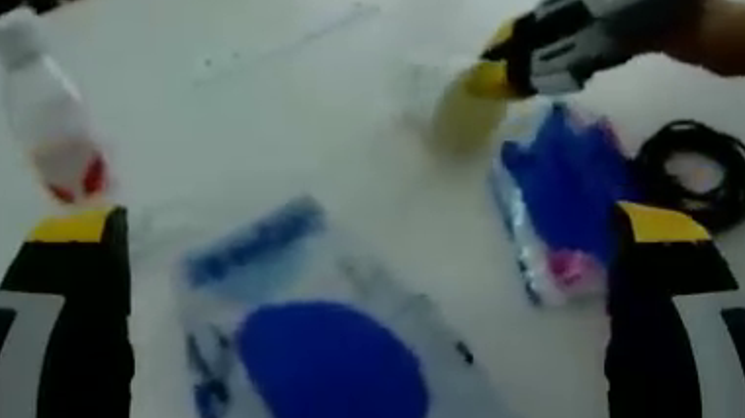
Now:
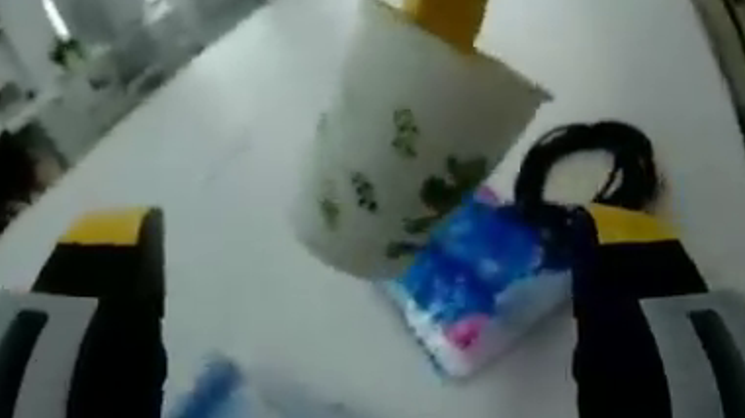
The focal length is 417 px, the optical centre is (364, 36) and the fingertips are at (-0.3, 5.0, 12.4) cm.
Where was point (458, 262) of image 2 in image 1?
[571, 199]
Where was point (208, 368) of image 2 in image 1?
[287, 205]
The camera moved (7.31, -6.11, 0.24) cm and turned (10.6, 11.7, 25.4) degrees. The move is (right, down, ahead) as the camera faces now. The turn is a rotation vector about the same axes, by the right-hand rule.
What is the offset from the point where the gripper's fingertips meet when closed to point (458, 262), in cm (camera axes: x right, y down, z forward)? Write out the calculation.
Same point in image 1: (571, 199)
Lens distortion: too large to triangulate
Depth by eye ≈ 22.7 cm
Right of the camera ≈ 5.8 cm
Down from the camera ≈ 14.1 cm
Offset = (right, down, depth) − fingertips = (5.8, 14.1, 22.7) − (-0.3, 5.0, 12.4) = (6.1, 9.1, 10.3) cm
Would the fingertips close on that exact spot? no
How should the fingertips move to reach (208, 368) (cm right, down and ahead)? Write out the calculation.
Same point in image 1: (287, 205)
Lens distortion: too large to triangulate
Depth by eye ≈ 19.3 cm
Right of the camera ≈ -10.3 cm
Down from the camera ≈ 21.8 cm
Offset = (right, down, depth) − fingertips = (-10.3, 21.8, 19.3) − (-0.3, 5.0, 12.4) = (-10.0, 16.8, 6.9) cm
Would the fingertips close on that exact spot? no
